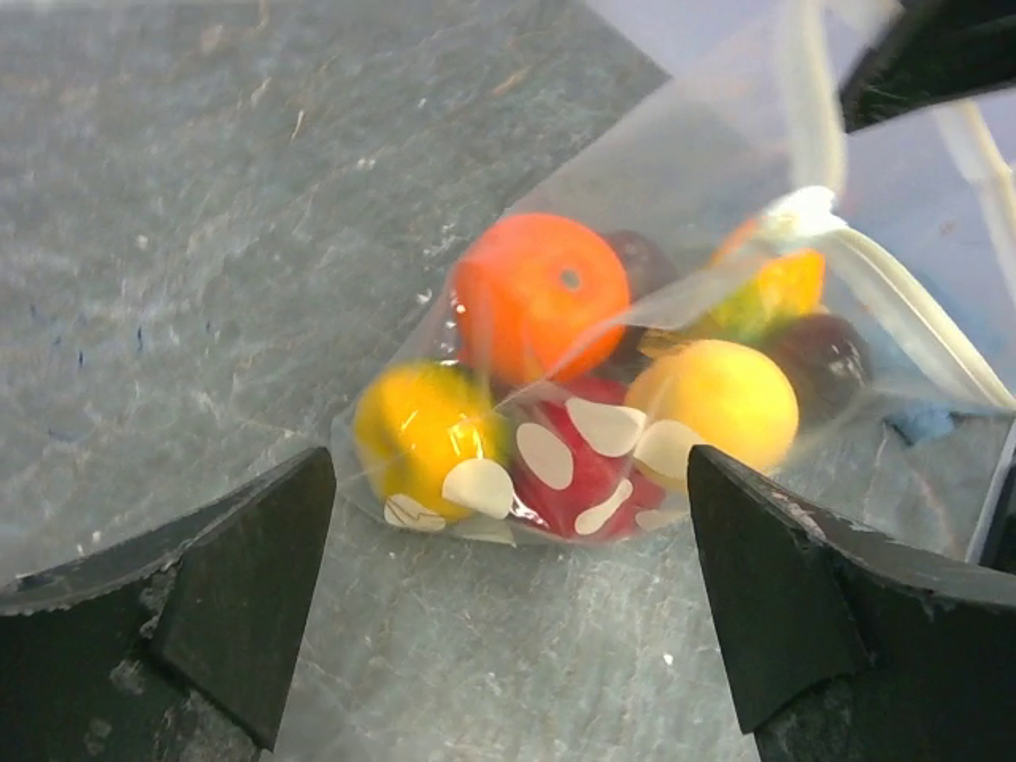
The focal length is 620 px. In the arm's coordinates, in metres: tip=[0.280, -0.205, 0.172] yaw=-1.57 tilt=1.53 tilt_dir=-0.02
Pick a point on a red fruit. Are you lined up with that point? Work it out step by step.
Red fruit: pixel (580, 491)
Spot straight below the gripper: (384, 635)
Offset right in the picture ≈ 0.053 m
Offset up in the picture ≈ 0.034 m
Picture right, in the arm's axes = (cos(yaw), sin(yaw)) = (cos(-1.57), sin(-1.57)) = (0.001, -1.000)
Picture up, in the arm's axes = (-sin(yaw), cos(yaw)) = (1.000, 0.001)
Move = offset right × picture right + offset up × picture up = 0.053 × (0.001, -1.000) + 0.034 × (1.000, 0.001) = (0.034, -0.053) m
Target = tip + move = (0.280, -0.205) + (0.034, -0.053) = (0.314, -0.258) m
Length of the move = √(0.034² + (-0.053)²) = 0.063 m
Lined up (within 0.02 m)? 0.063 ≥ 0.02, so no
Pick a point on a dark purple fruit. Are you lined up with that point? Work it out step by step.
Dark purple fruit: pixel (819, 350)
Spot straight below the gripper: (384, 635)
Offset right in the picture ≈ 0.136 m
Offset up in the picture ≈ 0.082 m
Picture right, in the arm's axes = (cos(yaw), sin(yaw)) = (cos(-1.57), sin(-1.57)) = (0.001, -1.000)
Picture up, in the arm's axes = (-sin(yaw), cos(yaw)) = (1.000, 0.001)
Move = offset right × picture right + offset up × picture up = 0.136 × (0.001, -1.000) + 0.082 × (1.000, 0.001) = (0.082, -0.136) m
Target = tip + move = (0.280, -0.205) + (0.082, -0.136) = (0.362, -0.341) m
Length of the move = √(0.082² + (-0.136)²) = 0.159 m
Lined up (within 0.02 m)? 0.159 ≥ 0.02, so no
